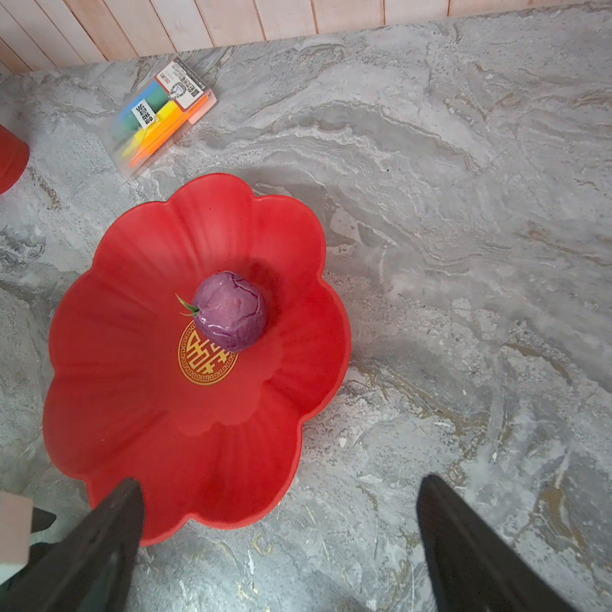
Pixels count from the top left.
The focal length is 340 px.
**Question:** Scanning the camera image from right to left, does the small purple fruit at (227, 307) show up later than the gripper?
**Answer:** Yes.

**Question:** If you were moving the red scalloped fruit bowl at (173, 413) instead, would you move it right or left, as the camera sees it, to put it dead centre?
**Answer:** Right.

